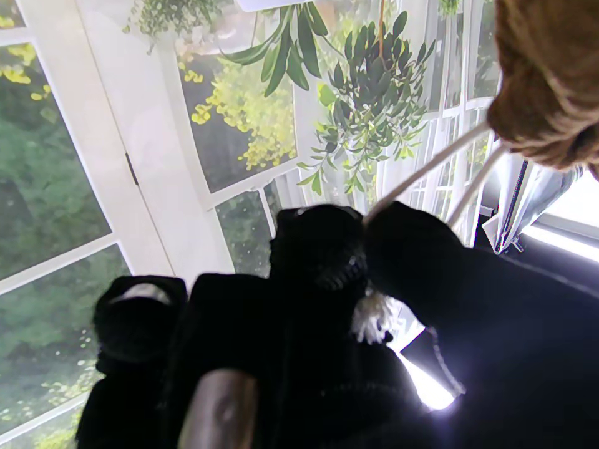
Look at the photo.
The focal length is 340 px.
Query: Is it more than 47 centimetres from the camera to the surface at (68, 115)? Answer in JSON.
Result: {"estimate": false}
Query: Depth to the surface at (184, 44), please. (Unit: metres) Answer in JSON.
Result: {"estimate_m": 0.369}
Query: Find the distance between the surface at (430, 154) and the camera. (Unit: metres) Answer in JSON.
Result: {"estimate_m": 0.858}
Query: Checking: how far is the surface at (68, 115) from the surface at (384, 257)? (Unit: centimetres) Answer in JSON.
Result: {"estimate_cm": 35.7}
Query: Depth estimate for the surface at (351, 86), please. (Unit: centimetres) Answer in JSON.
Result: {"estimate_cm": 58.7}
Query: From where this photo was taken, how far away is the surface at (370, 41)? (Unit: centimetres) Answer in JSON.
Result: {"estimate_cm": 57.9}
